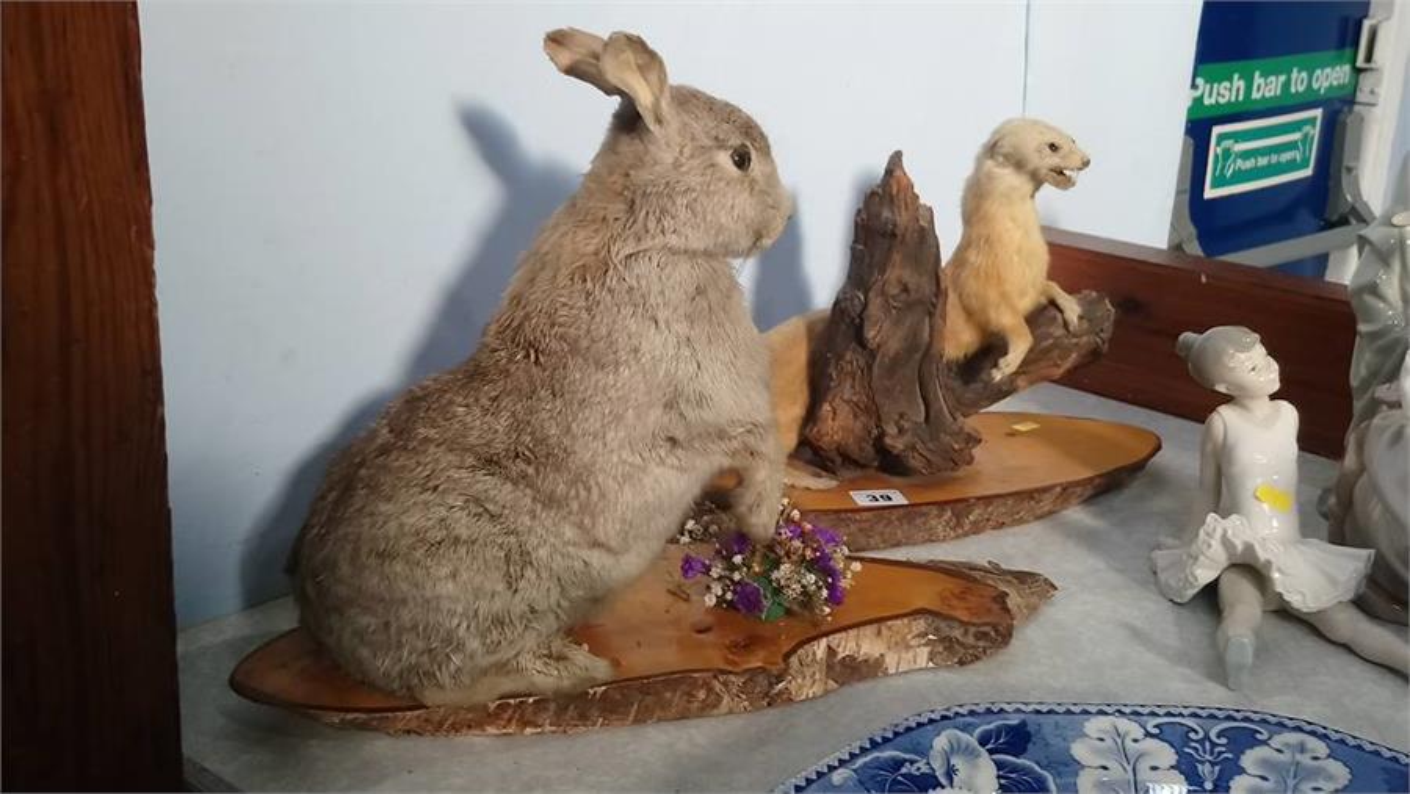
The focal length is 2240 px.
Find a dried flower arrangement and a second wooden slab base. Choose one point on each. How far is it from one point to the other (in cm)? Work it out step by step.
Dried flower arrangement: at (774, 569), depth ~ 114.9 cm
Second wooden slab base: at (989, 484), depth ~ 132.7 cm
Difference in the image plane ~ 13.8 cm
Depth difference = 132.7 - 114.9 = 17.8 cm
Total distance = sqrt(difference in the image plane**2 + depth difference**2) = sqrt(13.8**2 + 17.8**2) = 22.5 cm
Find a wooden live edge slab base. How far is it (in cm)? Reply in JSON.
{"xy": [694, 653], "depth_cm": 111.7}
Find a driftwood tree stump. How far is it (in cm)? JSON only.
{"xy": [900, 356], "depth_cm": 129.9}
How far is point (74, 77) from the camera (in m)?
0.920
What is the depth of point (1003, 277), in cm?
133.9
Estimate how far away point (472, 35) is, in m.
1.222
